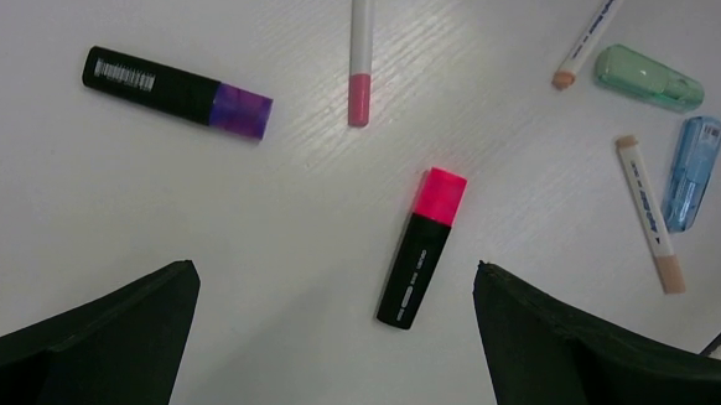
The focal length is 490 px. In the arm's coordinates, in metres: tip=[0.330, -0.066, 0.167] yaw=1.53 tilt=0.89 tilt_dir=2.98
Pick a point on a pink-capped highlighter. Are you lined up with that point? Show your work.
Pink-capped highlighter: pixel (442, 188)
Where the gripper would land, going straight down: (305, 246)
Error right in the image ≈ 0.086 m
Error up in the image ≈ 0.037 m
Image right, in the arm's axes = (cos(yaw), sin(yaw)) = (cos(1.53), sin(1.53)) = (0.041, 0.999)
Image up, in the arm's axes = (-sin(yaw), cos(yaw)) = (-0.999, 0.041)
Move = error right × image right + error up × image up = 0.086 × (0.041, 0.999) + 0.037 × (-0.999, 0.041) = (-0.033, 0.087) m
Target = tip + move = (0.330, -0.066) + (-0.033, 0.087) = (0.297, 0.021) m
Distance to move = √((-0.033)² + 0.087²) = 0.093 m
Lined up (within 0.02 m)? 0.093 ≥ 0.02, so no
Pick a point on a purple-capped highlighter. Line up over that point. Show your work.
Purple-capped highlighter: pixel (187, 95)
Where the gripper would land, going straight down: (305, 246)
Error right in the image ≈ -0.068 m
Error up in the image ≈ 0.088 m
Image right, in the arm's axes = (cos(yaw), sin(yaw)) = (cos(1.53), sin(1.53)) = (0.041, 0.999)
Image up, in the arm's axes = (-sin(yaw), cos(yaw)) = (-0.999, 0.041)
Move = error right × image right + error up × image up = -0.068 × (0.041, 0.999) + 0.088 × (-0.999, 0.041) = (-0.091, -0.064) m
Target = tip + move = (0.330, -0.066) + (-0.091, -0.064) = (0.239, -0.130) m
Distance to move = √((-0.091)² + (-0.064)²) = 0.111 m
Already lined up (within 0.02 m)? 0.111 ≥ 0.02, so no
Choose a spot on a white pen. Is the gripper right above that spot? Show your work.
White pen: pixel (652, 219)
Where the gripper would land, going straight down: (305, 246)
Error right in the image ≈ 0.250 m
Error up in the image ≈ 0.015 m
Image right, in the arm's axes = (cos(yaw), sin(yaw)) = (cos(1.53), sin(1.53)) = (0.041, 0.999)
Image up, in the arm's axes = (-sin(yaw), cos(yaw)) = (-0.999, 0.041)
Move = error right × image right + error up × image up = 0.250 × (0.041, 0.999) + 0.015 × (-0.999, 0.041) = (-0.005, 0.250) m
Target = tip + move = (0.330, -0.066) + (-0.005, 0.250) = (0.325, 0.184) m
Distance to move = √((-0.005)² + 0.250²) = 0.250 m
Lined up (within 0.02 m)? 0.250 ≥ 0.02, so no
